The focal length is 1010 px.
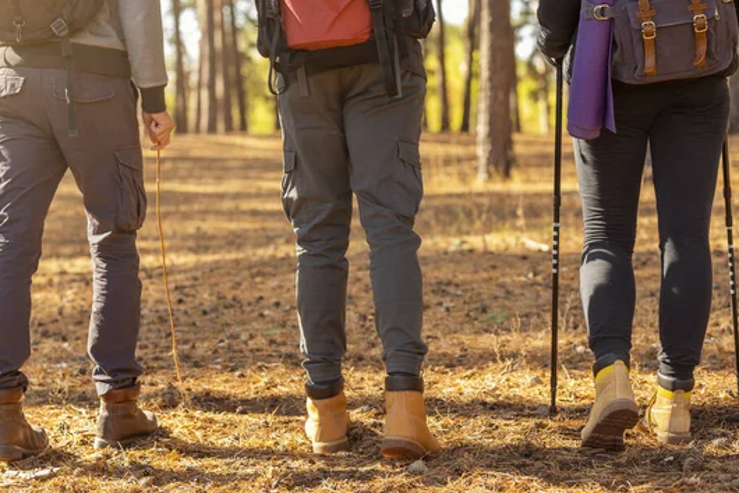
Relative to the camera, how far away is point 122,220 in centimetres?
406

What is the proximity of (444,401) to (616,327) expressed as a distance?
3.66 ft

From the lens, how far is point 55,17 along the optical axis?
12.7 ft

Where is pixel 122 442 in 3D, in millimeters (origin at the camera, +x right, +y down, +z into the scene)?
(-1039, 822, 4215)

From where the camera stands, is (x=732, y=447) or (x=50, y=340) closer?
(x=732, y=447)

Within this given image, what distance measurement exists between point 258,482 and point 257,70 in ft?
155

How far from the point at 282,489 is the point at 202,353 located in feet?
8.98

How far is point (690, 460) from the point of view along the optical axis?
145 inches

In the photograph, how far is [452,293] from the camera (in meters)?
7.91

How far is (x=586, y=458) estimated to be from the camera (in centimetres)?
379

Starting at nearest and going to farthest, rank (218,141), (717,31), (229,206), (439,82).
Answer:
(717,31) < (229,206) < (218,141) < (439,82)

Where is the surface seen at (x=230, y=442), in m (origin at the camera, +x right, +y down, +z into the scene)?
(-0.59, 0.83, 4.25)

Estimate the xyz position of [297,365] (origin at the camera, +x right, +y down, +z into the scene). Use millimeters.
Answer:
(-408, 677, 5707)

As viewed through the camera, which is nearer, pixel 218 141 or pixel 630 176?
pixel 630 176

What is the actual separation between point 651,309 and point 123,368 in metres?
3.93

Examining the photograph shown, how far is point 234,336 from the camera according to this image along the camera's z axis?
22.0ft

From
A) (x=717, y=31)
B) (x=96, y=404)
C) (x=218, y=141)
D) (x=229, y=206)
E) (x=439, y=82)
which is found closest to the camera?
(x=717, y=31)

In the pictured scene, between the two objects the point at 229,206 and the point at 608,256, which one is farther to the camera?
the point at 229,206

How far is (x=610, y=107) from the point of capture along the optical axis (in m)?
3.79

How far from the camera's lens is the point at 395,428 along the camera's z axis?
3.77m

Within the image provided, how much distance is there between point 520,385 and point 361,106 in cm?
189

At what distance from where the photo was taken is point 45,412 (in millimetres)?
4845

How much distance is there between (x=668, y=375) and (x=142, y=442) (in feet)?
7.17
